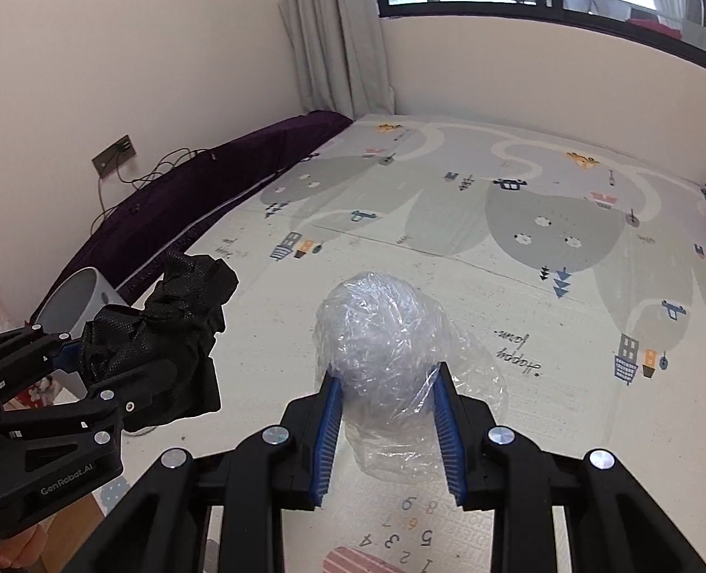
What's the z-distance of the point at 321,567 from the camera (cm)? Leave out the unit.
36.9
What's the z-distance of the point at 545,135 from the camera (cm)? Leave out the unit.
107.4
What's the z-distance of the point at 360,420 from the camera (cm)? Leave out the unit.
12.8
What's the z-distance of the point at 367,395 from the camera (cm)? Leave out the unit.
12.3
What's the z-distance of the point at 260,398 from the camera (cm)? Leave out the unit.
59.0
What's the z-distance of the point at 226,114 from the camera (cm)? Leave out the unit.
125.9
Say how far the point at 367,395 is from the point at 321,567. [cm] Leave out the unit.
44.7
